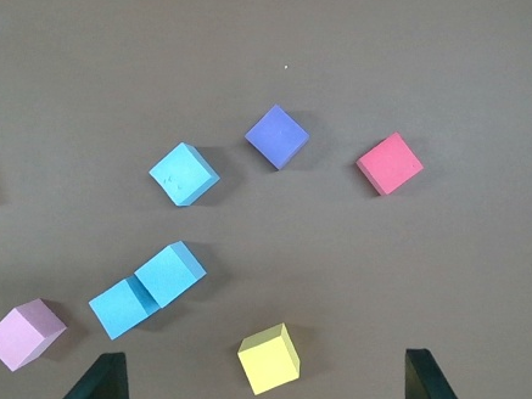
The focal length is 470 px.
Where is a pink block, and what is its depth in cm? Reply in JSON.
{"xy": [390, 164], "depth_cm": 60.6}
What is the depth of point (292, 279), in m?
0.665
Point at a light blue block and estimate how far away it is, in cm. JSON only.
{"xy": [185, 174], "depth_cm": 61.5}
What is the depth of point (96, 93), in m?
0.680
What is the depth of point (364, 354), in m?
0.657
